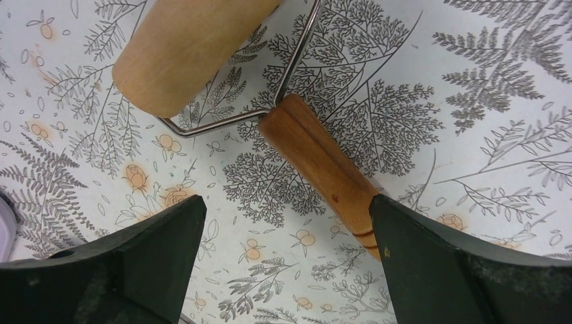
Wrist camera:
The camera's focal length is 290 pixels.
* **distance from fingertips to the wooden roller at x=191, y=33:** 8.9 centimeters
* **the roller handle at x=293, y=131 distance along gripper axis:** 2.5 centimeters
